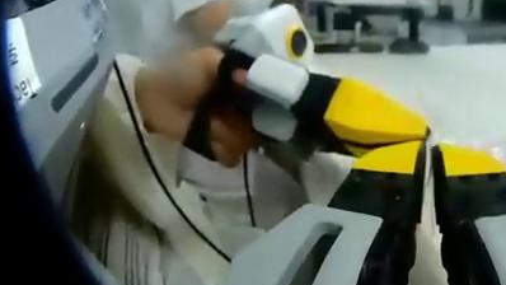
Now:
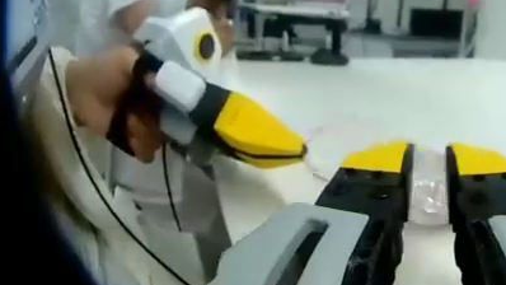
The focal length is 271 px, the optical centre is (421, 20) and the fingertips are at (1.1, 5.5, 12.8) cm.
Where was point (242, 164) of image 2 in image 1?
[343, 159]
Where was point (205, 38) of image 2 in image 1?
[296, 33]
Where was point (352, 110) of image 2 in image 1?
[432, 99]
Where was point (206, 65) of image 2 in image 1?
[299, 59]
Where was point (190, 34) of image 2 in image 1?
[280, 30]
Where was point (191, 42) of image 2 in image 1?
[282, 38]
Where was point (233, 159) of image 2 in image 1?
[334, 154]
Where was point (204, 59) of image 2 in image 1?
[295, 53]
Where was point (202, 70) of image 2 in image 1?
[299, 63]
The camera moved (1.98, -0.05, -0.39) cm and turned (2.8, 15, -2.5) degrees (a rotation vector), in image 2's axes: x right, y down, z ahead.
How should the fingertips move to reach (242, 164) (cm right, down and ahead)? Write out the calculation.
In image 1: (343, 159)
Lens distortion: too large to triangulate
Estimated depth: about 14.7 cm
Right of the camera: about -13.4 cm
Down from the camera: about 10.8 cm
From the fingertips = (right, down, depth) - fingertips = (-13.4, 10.8, 14.7) - (1.1, 5.5, 12.8) = (-14.5, 5.3, 1.9) cm
Between the fingers? no
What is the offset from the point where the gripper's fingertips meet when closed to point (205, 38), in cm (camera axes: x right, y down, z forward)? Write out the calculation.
In image 1: (296, 33)
Lens distortion: too large to triangulate
Estimated depth: about 17.8 cm
Right of the camera: about -18.7 cm
Down from the camera: about 1.6 cm
From the fingertips = (right, down, depth) - fingertips = (-18.7, 1.6, 17.8) - (1.1, 5.5, 12.8) = (-19.8, -3.9, 5.0) cm
Between the fingers? no
